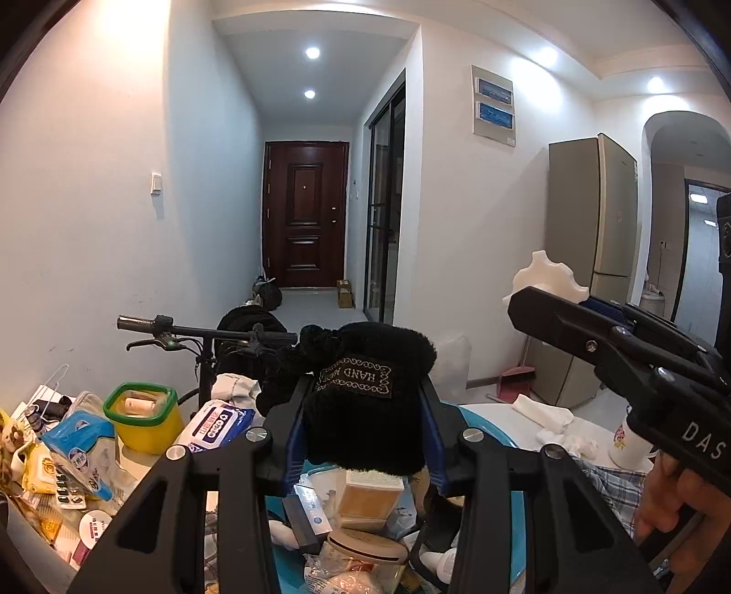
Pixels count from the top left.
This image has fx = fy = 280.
depth reading for the spot at pixel (209,169) = 147.0 centimetres.
farther one between the spot at pixel (361,477) and the spot at pixel (456,214) = The spot at pixel (456,214).
the spot at pixel (405,525) range from camera = 22.8 centimetres.
depth at the spot at pixel (254,247) = 323.9 centimetres.
distance the spot at pixel (446,450) to the spot at pixel (209,169) = 198.7 centimetres.
